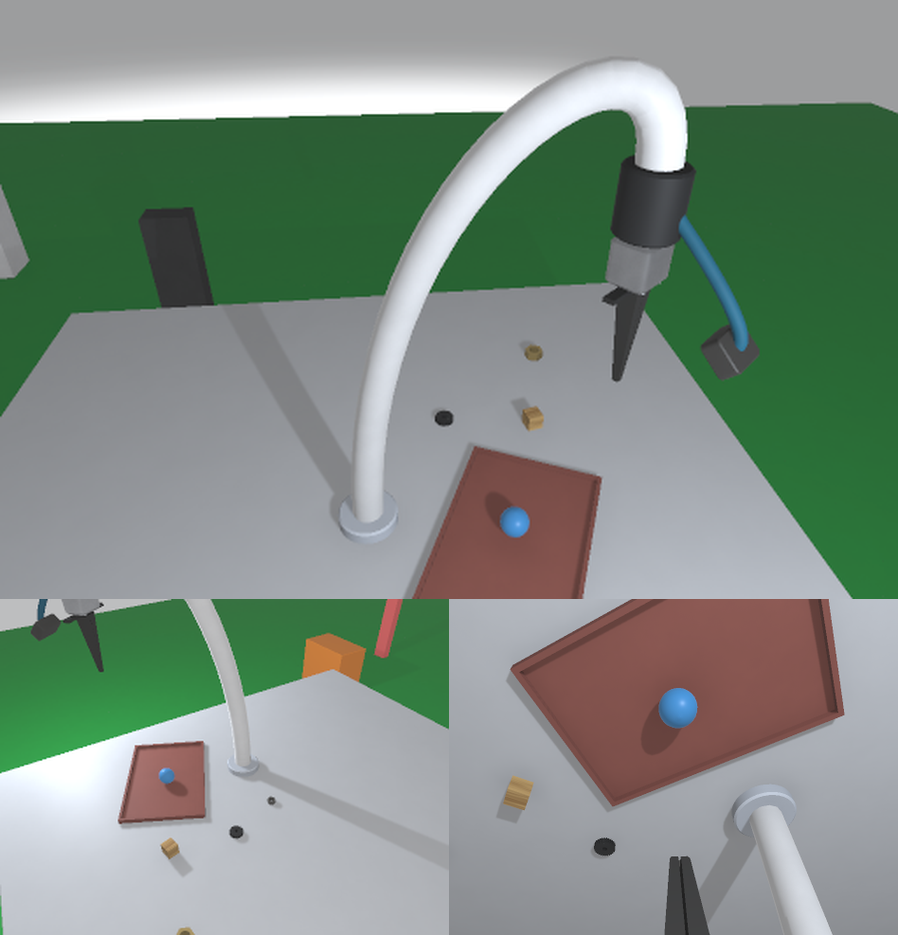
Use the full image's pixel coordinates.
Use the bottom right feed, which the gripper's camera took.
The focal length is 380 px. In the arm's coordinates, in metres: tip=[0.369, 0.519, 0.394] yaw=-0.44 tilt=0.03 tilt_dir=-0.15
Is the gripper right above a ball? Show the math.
Ball: at (677, 708)
Where the gripper would land: (648, 603)
Error right in the image ≈ 0.029 m
Error up in the image ≈ -0.090 m
Image right, in the arm's axes = (cos(yaw), sin(yaw)) = (cos(-0.44), sin(-0.44)) = (0.905, -0.426)
Image up, in the arm's axes = (-sin(yaw), cos(yaw)) = (0.426, 0.905)
Move = error right × image right + error up × image up = 0.029 × (0.905, -0.426) + (-0.090) × (0.426, 0.905) = (-0.012, -0.094) m
New position = tip + move = (0.369, 0.519) + (-0.012, -0.094) = (0.357, 0.425) m
Distance to move = √((-0.012)² + (-0.094)²) = 0.095 m
Lined up (within 0.02 m)? 0.095 ≥ 0.02, so no
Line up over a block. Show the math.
Block: at (518, 792)
Where the gripper would land: (648, 603)
Error right in the image ≈ -0.169 m
Error up in the image ≈ -0.212 m
Image right, in the arm's axes = (cos(yaw), sin(yaw)) = (cos(-0.44), sin(-0.44)) = (0.905, -0.426)
Image up, in the arm's axes = (-sin(yaw), cos(yaw)) = (0.426, 0.905)
Move = error right × image right + error up × image up = -0.169 × (0.905, -0.426) + (-0.212) × (0.426, 0.905) = (-0.243, -0.120) m
New position = tip + move = (0.369, 0.519) + (-0.243, -0.120) = (0.126, 0.399) m
Distance to move = √((-0.243)² + (-0.120)²) = 0.271 m
Lined up before moving (within 0.02 m)? 0.271 ≥ 0.02, so no
